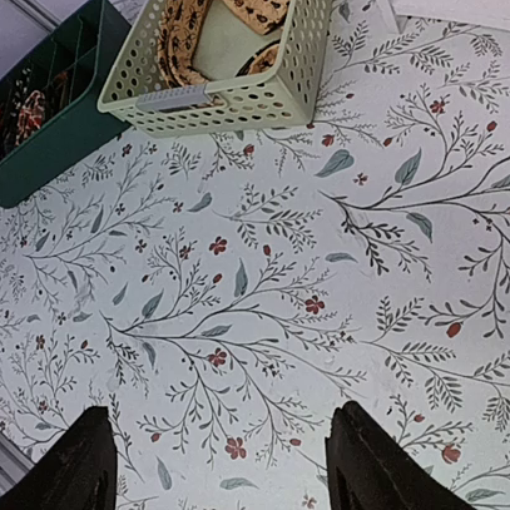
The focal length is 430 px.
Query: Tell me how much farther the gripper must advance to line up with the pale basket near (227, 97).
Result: 11.3 inches
